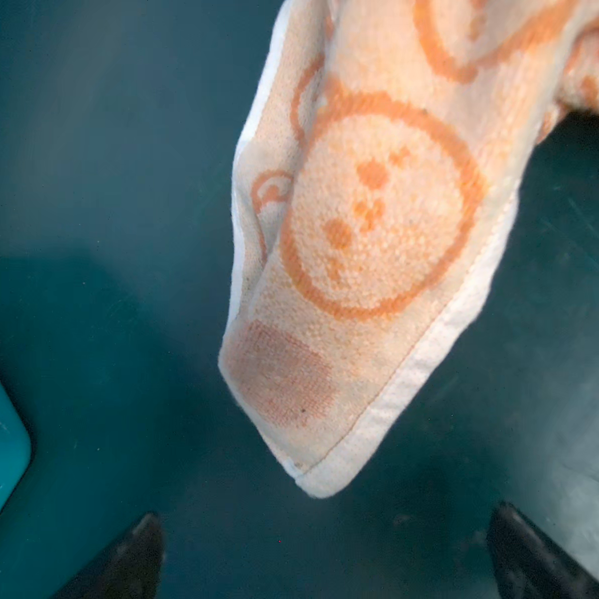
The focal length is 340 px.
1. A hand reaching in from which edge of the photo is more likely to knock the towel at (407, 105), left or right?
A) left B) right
B)
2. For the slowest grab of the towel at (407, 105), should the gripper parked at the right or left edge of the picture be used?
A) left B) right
A)
